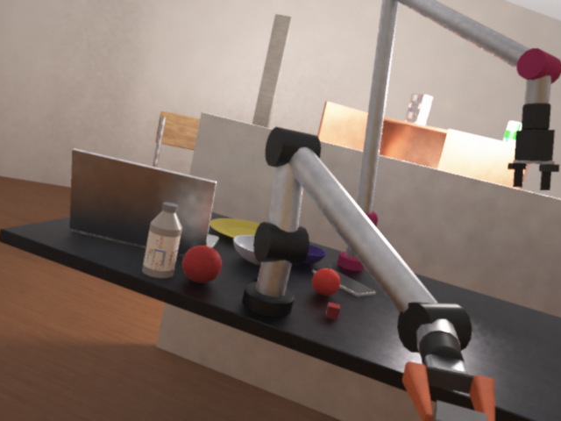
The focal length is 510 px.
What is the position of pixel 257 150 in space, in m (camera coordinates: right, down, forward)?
(-0.081, -0.209, 1.770)

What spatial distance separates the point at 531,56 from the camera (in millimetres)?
965

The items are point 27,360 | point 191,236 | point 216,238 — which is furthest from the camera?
point 27,360

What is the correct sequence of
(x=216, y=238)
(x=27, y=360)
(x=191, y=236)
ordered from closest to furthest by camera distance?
(x=191, y=236)
(x=216, y=238)
(x=27, y=360)

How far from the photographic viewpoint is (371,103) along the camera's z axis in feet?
4.520

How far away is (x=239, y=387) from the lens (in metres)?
1.842

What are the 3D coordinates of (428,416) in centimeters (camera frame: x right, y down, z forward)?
(16.1, 22.4, 55.3)

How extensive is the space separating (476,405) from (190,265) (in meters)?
0.601

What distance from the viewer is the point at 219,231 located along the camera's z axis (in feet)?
4.674

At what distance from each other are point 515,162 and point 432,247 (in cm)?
61.3

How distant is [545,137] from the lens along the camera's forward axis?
3.186 ft

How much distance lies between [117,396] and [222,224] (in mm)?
658

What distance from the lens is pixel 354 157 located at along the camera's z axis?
5.459ft

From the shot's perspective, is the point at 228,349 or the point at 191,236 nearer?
the point at 191,236

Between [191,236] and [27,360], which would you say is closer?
[191,236]

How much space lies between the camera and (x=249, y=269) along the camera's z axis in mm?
1210

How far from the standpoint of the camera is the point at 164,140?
9.185 feet

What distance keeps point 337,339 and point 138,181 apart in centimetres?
54.5

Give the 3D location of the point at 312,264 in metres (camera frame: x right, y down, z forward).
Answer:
(0.086, 0.146, 1.374)

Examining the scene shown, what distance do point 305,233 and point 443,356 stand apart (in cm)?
37.2

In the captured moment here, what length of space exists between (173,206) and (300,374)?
1027mm

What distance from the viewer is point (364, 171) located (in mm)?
1380
